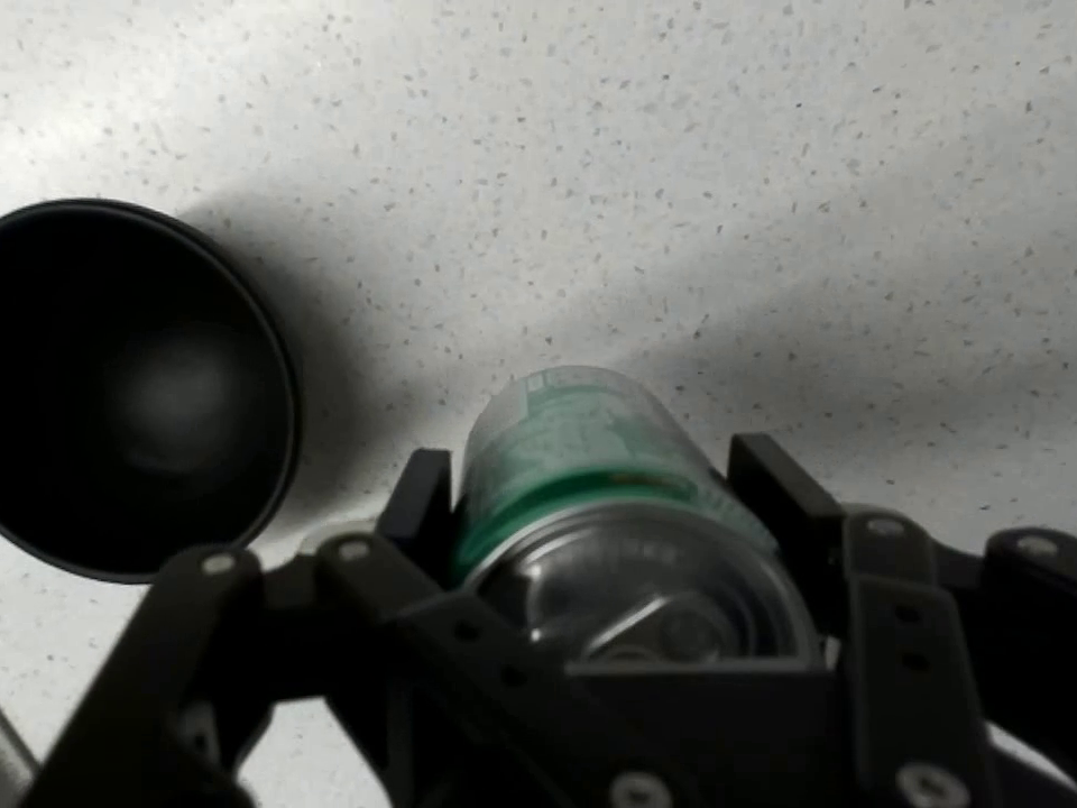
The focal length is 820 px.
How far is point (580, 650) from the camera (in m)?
0.121
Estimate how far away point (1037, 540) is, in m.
0.119
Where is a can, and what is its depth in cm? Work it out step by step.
Location: (615, 551)
Endpoints: (459, 507), (759, 521)
Apparent span = √((759 − 459)² + (521 − 507)²) = 300 px
True span ≈ 4.8 cm
Depth = focal length × true span ÷ apparent span = 820 × 4.8 ÷ 300 = 13.1 cm
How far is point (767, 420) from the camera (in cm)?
28.8
